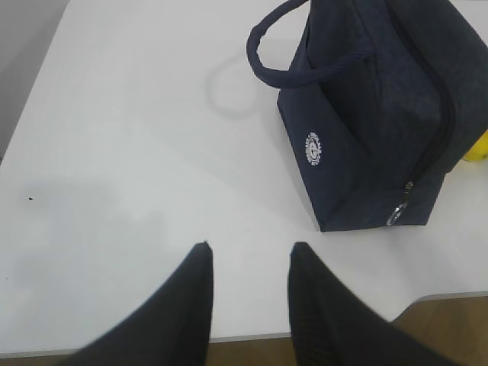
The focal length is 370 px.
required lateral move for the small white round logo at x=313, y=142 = right
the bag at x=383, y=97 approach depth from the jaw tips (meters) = 0.17
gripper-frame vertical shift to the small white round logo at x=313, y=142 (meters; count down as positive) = 0.03
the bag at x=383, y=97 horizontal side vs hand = right
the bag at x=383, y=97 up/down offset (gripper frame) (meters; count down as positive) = -0.03
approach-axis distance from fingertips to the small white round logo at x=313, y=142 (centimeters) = 26
